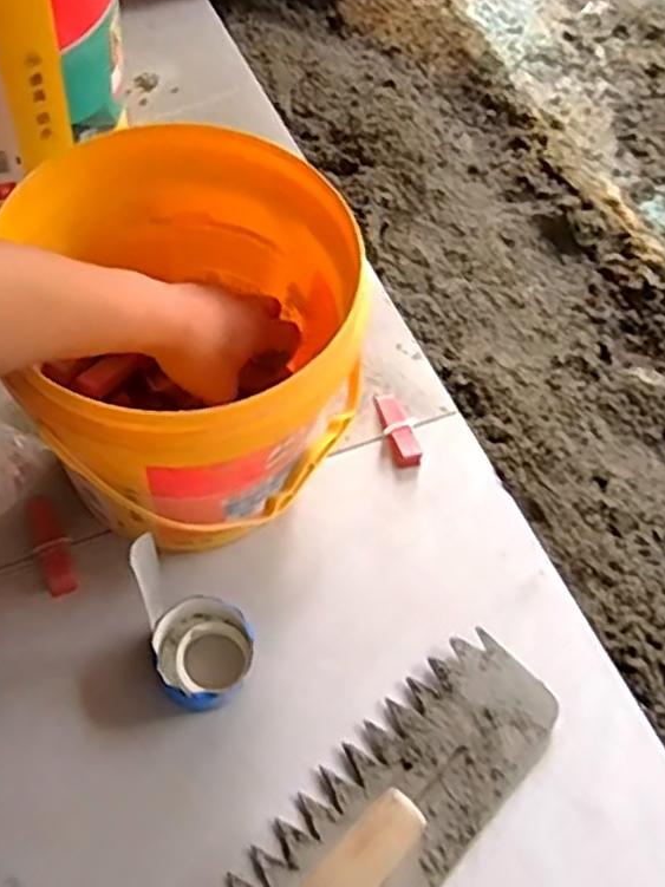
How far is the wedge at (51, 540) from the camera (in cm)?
65.8
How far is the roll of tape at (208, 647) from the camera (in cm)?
60.3
